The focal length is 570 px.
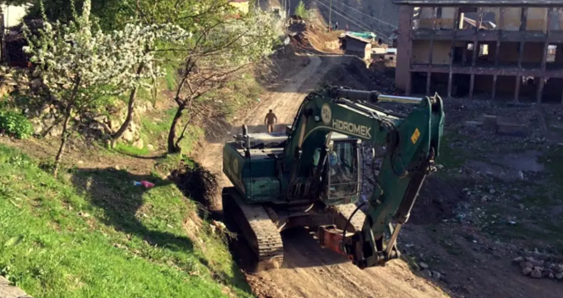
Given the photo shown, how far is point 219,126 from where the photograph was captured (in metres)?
28.0

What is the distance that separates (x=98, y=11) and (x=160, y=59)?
2743 mm

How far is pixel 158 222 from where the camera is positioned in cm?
1359

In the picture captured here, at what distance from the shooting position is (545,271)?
16221 millimetres

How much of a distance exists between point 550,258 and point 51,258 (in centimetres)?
1498

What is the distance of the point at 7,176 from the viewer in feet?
39.3

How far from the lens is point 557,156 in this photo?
29.1 m

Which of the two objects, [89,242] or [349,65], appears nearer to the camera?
[89,242]

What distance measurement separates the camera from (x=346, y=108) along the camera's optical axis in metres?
11.7

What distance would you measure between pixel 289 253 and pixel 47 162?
6.46m

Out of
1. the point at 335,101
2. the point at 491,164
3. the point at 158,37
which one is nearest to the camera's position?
the point at 335,101

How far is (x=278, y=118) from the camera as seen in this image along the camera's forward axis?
31596mm

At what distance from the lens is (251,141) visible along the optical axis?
16.4m

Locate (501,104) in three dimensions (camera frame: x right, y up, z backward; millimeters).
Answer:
(15627, 3163, -40205)

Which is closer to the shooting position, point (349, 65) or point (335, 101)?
point (335, 101)

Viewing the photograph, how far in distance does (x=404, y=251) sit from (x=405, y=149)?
8.24m

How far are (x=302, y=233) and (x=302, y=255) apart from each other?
1.27 m

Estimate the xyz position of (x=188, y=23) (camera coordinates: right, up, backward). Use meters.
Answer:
(-3.02, 4.08, -18.55)

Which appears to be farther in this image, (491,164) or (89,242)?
(491,164)

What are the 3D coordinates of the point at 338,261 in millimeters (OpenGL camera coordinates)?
(1453, -2869, -14471)

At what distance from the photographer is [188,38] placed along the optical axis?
1773cm

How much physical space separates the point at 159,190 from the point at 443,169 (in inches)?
615

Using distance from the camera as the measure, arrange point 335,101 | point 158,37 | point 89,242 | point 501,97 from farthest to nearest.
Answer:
point 501,97 > point 158,37 > point 335,101 > point 89,242
